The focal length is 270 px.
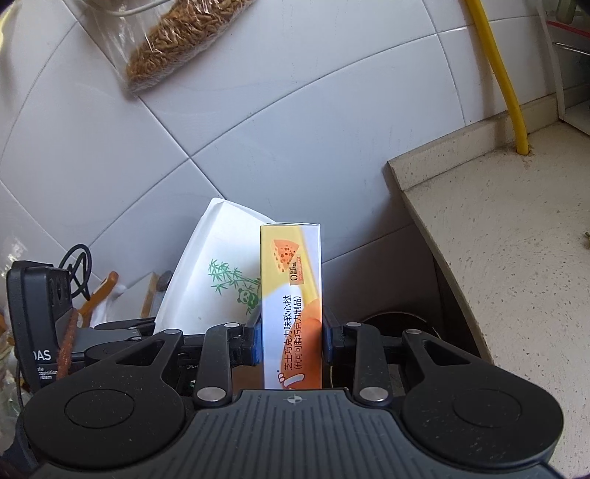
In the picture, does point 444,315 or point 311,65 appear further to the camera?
point 444,315

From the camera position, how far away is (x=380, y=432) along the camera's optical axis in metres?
0.044

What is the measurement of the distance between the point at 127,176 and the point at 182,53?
0.179 m

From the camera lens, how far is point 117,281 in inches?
16.92

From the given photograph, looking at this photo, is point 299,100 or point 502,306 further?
point 299,100

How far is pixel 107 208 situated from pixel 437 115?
45.6cm

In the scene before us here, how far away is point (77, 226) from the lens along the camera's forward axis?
341 millimetres

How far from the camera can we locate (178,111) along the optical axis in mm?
254

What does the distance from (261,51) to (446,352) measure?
0.285 meters

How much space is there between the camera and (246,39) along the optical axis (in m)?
0.210

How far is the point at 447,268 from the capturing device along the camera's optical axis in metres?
0.232

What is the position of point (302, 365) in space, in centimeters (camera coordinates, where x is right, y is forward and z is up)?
(0.3, 11.2, -5.0)

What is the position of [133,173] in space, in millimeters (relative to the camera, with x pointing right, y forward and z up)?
(-207, 298, 98)

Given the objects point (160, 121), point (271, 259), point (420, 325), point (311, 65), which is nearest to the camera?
point (271, 259)

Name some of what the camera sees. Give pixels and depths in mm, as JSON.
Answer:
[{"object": "snack carton", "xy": [291, 306], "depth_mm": 114}]

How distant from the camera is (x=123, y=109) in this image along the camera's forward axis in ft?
0.786

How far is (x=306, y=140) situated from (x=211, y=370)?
0.279m

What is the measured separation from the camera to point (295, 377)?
11.1 centimetres
